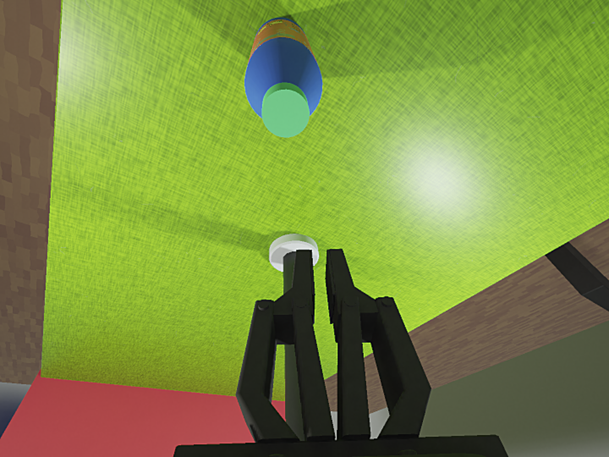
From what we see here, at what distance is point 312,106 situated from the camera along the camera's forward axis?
0.683 ft

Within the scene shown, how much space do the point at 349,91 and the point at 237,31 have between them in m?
0.14

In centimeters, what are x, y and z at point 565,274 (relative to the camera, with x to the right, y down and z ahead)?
(135.9, 24.0, 144.6)

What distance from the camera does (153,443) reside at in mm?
865

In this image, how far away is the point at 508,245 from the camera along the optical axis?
555mm

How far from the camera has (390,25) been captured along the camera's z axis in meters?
0.29

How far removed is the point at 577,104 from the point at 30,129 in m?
1.80

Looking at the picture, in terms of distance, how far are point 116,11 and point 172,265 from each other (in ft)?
1.25

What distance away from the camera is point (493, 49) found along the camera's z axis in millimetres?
309

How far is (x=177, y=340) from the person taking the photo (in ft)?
2.38

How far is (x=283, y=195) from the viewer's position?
427mm

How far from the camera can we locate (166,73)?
301mm

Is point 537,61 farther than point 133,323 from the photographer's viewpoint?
No

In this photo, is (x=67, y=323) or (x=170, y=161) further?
(x=67, y=323)

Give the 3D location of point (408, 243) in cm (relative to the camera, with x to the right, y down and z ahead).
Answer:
(19.8, 2.8, 52.7)

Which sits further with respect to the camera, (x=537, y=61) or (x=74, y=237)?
(x=74, y=237)

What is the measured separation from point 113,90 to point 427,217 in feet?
1.57
